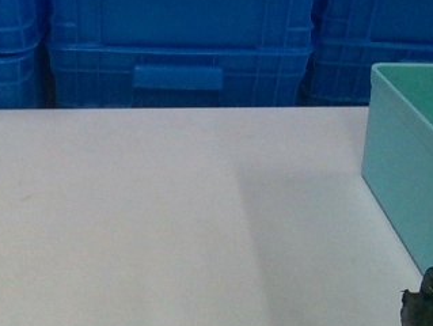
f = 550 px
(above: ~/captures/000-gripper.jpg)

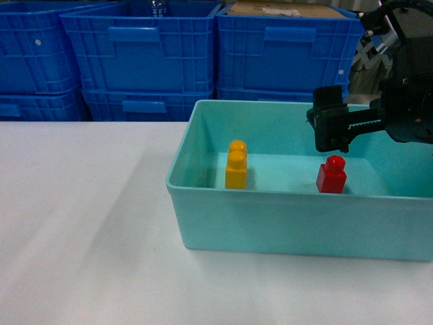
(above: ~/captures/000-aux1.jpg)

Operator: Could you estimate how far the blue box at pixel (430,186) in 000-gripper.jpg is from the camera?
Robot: 15.4 in
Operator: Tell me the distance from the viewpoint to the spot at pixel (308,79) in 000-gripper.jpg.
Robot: 28.8 in
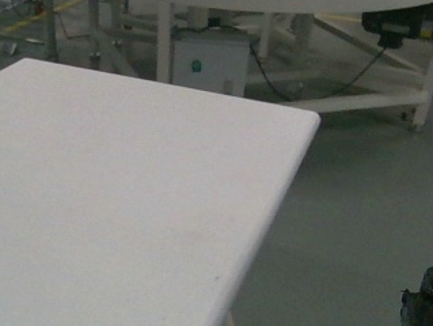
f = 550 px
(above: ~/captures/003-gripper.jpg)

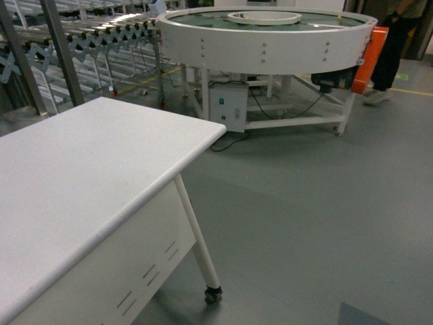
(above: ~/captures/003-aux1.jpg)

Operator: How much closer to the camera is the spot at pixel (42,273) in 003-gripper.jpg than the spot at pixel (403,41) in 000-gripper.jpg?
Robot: 9.5 in
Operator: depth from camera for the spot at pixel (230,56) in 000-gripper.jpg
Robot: 25.6 in
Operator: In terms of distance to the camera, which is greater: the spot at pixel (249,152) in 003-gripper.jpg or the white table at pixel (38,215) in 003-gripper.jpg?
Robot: The spot at pixel (249,152) in 003-gripper.jpg
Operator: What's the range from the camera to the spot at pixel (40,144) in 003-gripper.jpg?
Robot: 25.7 in
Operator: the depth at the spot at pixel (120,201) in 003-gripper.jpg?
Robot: 22.2 in
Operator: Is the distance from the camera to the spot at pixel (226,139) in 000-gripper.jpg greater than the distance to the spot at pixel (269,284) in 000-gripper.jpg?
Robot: Yes
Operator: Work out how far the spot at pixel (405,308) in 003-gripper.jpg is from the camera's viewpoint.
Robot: 4.5 in
